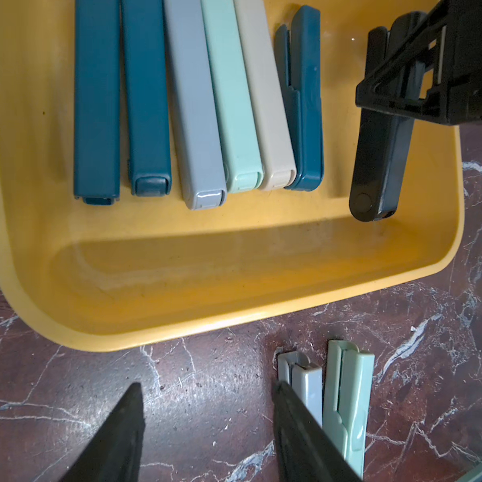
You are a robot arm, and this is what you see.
**Question:** Is the yellow tray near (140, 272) located at the right of the gripper, in this picture?
**Answer:** No.

**Question:** How far ahead of the fingertips, in the direction they point, is the yellow tray, in inches?
**Answer:** Around 4.4 in.

